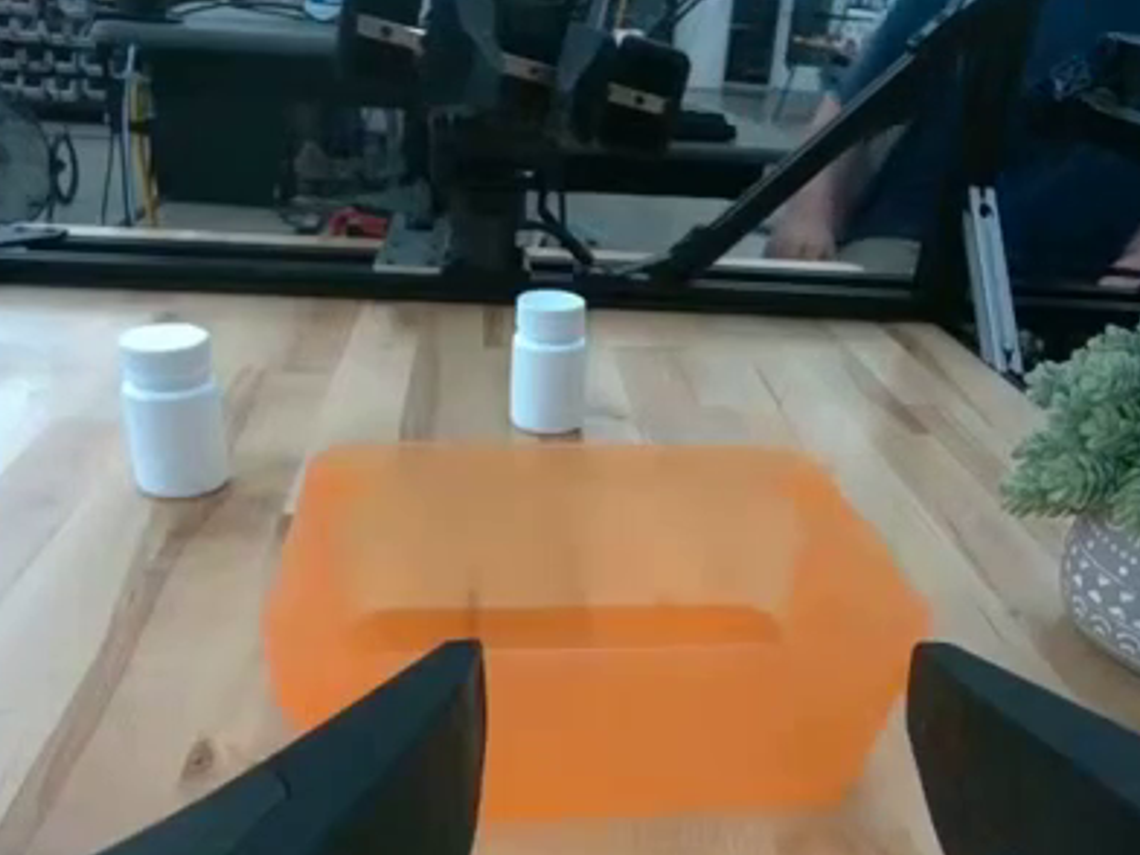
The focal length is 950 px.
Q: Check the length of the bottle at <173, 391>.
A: roughly 0.078 metres
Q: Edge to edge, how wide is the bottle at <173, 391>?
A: roughly 0.041 metres
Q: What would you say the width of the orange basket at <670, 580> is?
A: roughly 0.186 metres
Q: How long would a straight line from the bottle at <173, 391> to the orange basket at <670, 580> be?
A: roughly 0.233 metres
